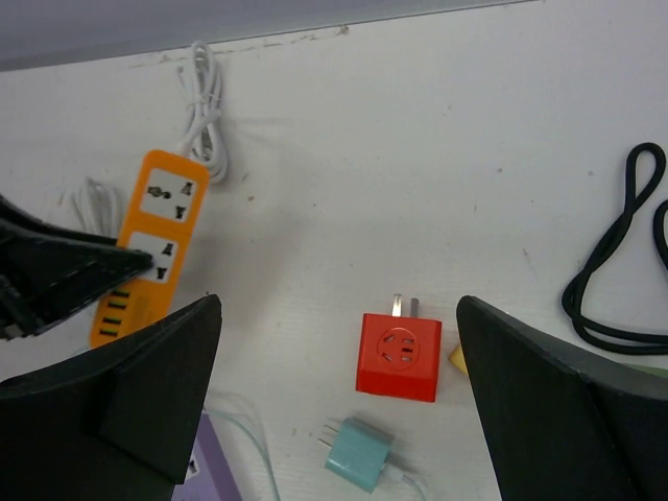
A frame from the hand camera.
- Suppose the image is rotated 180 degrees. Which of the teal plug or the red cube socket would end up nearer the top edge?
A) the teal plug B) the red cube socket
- A)
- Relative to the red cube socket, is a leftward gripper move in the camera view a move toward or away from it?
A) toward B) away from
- B)
